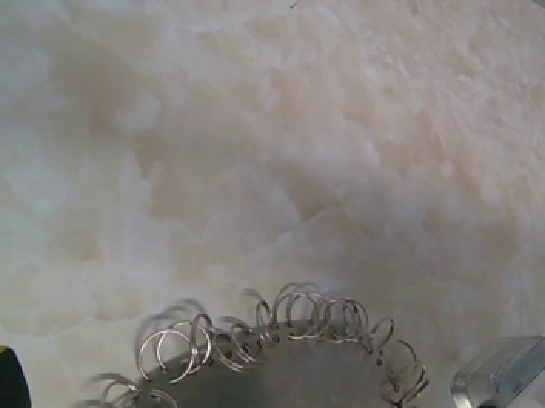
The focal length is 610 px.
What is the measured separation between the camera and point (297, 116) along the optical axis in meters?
0.348

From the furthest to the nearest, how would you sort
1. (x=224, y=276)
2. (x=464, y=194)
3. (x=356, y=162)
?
(x=464, y=194)
(x=356, y=162)
(x=224, y=276)

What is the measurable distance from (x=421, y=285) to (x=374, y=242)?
4.7 cm

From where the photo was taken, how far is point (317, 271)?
1.084 feet

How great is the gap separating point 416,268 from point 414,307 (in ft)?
0.081

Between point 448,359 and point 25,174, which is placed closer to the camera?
point 25,174

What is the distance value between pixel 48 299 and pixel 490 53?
0.427m

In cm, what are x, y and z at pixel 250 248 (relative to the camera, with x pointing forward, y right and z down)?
(30.6, -1.1, 2.2)

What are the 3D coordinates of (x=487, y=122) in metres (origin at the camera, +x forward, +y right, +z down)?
(0.483, 0.177, -0.067)

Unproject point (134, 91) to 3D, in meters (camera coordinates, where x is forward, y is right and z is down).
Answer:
(0.285, -0.064, -0.053)

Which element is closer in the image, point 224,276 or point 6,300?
point 6,300

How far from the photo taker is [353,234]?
35.3cm

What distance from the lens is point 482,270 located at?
1.406ft

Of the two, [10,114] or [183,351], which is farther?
[183,351]

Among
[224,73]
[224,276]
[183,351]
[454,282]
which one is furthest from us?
[454,282]

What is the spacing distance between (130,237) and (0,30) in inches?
3.97

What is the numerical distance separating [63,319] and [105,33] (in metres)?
0.129

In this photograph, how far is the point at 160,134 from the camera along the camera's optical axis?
0.945 feet

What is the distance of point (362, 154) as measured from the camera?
0.375 meters

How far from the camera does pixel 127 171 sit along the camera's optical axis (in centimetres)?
27.4

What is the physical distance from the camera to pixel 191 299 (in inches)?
10.98

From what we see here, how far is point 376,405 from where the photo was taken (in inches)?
13.10

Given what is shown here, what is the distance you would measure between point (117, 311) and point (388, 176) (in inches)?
7.85
